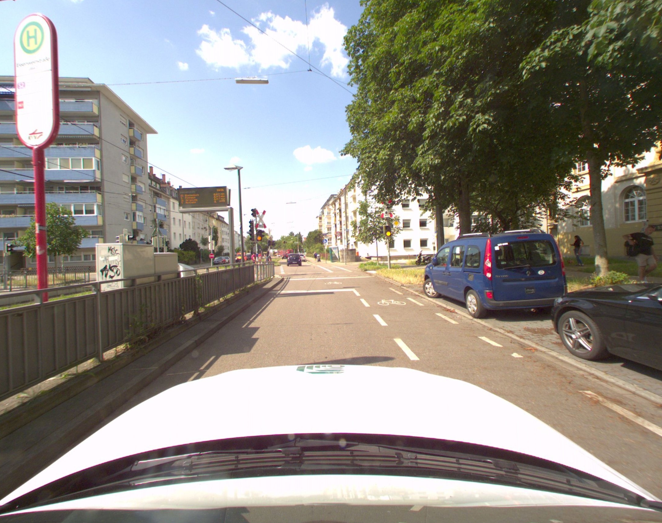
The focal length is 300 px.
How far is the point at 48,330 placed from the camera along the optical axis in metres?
2.79

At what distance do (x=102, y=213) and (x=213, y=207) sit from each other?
35.8 meters

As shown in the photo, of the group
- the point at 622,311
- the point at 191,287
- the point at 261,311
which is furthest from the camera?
the point at 261,311

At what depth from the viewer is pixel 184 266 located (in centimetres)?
639

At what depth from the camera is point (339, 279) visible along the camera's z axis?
51.4ft

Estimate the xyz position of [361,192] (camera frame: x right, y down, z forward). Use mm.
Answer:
(1757, -4060, 17688)

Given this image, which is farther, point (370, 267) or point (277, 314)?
point (370, 267)

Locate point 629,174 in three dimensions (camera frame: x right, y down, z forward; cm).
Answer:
(1894, -550, 1975)

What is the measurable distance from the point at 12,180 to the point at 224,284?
143ft

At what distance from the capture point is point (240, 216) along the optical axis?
10.9 meters

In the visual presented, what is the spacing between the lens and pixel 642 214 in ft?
65.2

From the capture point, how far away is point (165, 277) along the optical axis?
16.8 feet

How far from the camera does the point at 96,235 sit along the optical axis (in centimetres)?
3582

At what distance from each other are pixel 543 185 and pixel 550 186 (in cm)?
220

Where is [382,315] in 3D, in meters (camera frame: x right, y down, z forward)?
(1.18, 1.25, 7.08)

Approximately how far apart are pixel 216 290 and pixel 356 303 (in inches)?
151

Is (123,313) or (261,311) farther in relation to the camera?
(261,311)

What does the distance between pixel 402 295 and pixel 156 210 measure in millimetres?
54868

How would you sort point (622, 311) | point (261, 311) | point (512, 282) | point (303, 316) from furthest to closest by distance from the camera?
point (261, 311)
point (303, 316)
point (512, 282)
point (622, 311)

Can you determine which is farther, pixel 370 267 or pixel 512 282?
pixel 370 267

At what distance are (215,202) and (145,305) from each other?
5.96m

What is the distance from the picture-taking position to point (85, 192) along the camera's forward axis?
115ft

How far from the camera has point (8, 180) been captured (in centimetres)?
3274
